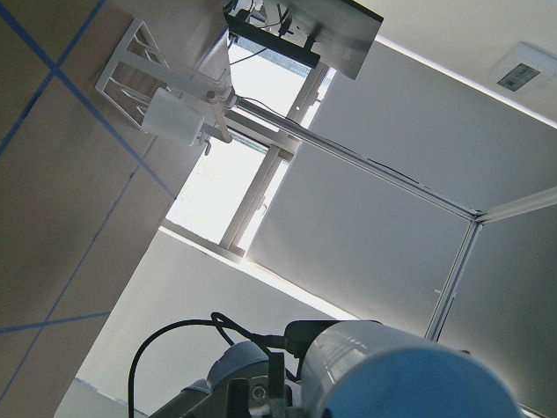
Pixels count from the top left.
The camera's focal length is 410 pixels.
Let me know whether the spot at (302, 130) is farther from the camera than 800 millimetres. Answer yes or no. yes
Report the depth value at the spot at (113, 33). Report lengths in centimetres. Close to 61.1 centimetres.
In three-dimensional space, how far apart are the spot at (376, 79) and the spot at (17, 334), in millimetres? Around 2581 millimetres.
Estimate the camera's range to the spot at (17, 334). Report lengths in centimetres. Around 75.5 centimetres.
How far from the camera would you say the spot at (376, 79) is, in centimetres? It's roughly 278.2 centimetres from the lens.
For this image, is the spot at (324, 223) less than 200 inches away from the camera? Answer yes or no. yes
